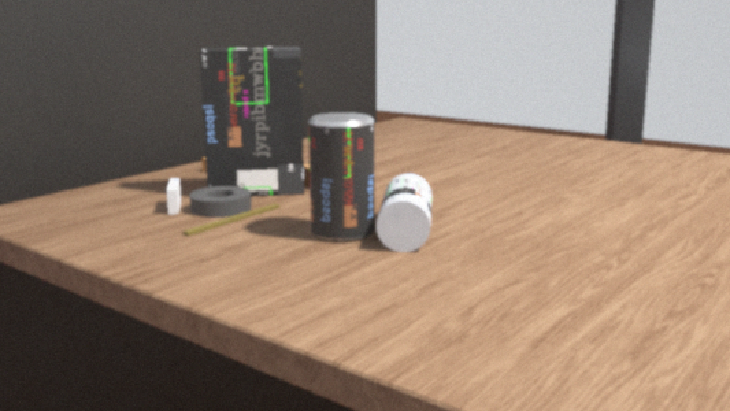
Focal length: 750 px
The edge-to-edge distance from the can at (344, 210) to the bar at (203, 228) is 8.9 cm.
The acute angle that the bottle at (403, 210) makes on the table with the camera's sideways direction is 84°.
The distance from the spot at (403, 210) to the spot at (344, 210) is 6.3 cm.
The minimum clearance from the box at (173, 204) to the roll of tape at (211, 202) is 1.3 cm.
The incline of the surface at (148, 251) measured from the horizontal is 0°.
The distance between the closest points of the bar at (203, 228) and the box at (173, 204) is 6.4 cm.
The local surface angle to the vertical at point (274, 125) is 0°.
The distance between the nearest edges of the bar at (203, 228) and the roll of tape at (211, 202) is 0.7 cm.
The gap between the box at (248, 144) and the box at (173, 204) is 3.4 cm.
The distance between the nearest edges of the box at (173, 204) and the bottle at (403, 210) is 23.5 cm.
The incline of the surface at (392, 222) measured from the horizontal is 90°.
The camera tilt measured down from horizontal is 16°.
